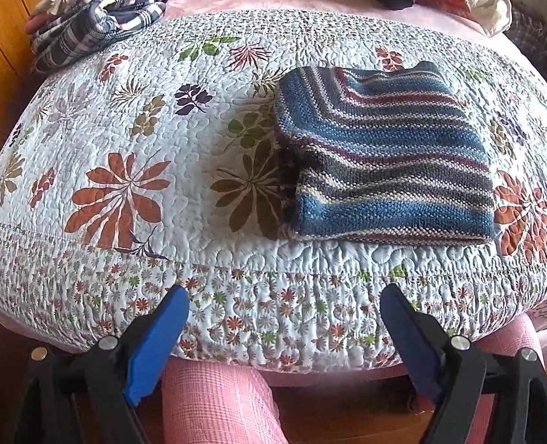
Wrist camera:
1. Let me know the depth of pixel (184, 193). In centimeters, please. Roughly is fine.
32 centimeters.
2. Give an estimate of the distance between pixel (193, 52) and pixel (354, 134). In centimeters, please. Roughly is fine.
40 centimeters.
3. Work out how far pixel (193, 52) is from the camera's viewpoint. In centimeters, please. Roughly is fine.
46 centimeters.
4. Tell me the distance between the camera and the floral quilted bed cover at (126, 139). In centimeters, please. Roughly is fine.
37 centimeters.
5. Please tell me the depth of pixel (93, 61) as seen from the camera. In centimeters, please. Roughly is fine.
50 centimeters.
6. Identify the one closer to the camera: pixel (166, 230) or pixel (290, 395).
Pixel (166, 230).
